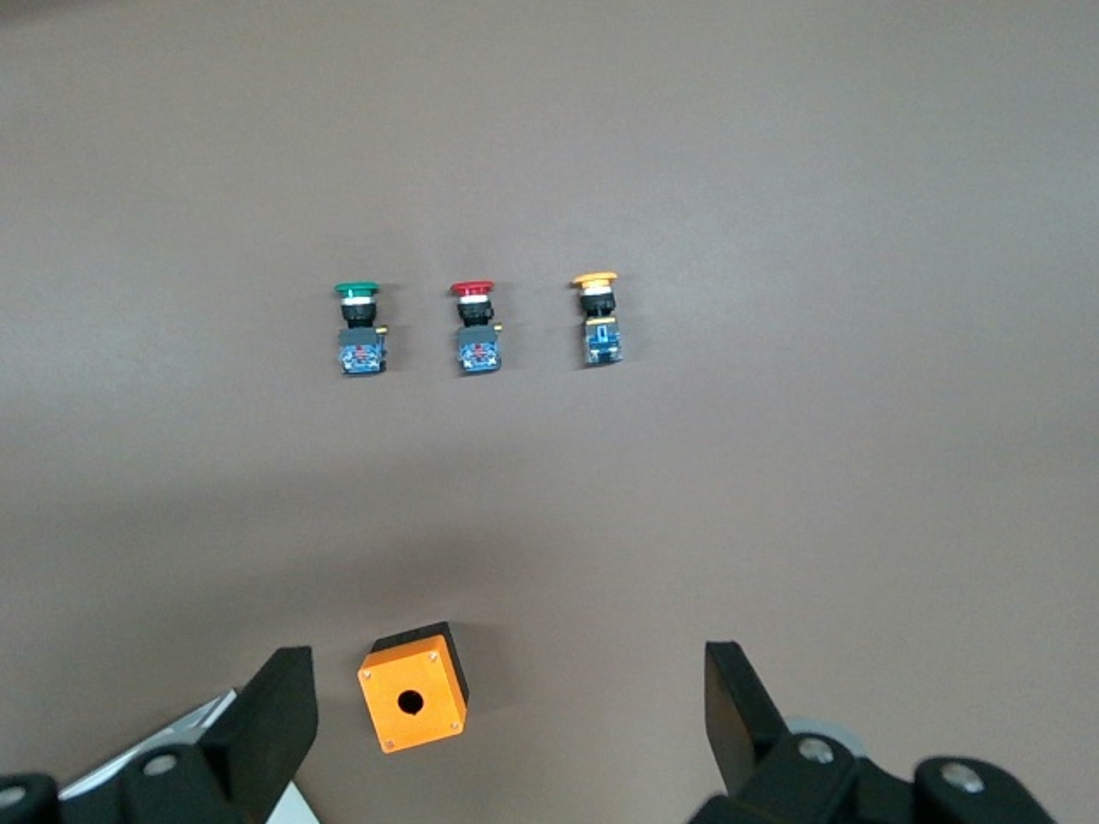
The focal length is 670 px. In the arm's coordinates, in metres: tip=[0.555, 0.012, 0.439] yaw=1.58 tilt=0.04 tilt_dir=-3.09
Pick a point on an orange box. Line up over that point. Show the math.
Orange box: at (409, 673)
Going straight down, the gripper lands at: (538, 444)
Gap right in the image ≈ -0.112 m
Gap up in the image ≈ -0.190 m
Image right, in the arm's axes = (cos(yaw), sin(yaw)) = (cos(1.58), sin(1.58)) = (-0.009, 1.000)
Image up, in the arm's axes = (-sin(yaw), cos(yaw)) = (-1.000, -0.009)
Move = gap right · image right + gap up · image up = -0.112 · (-0.009, 1.000) + (-0.190) · (-1.000, -0.009) = (0.191, -0.110) m
Target = tip + move = (0.555, 0.012) + (0.191, -0.110) = (0.746, -0.098) m
Length of the move = √(0.191² + (-0.110)²) = 0.220 m
Lined up before moving (within 0.02 m)? 0.220 ≥ 0.02, so no
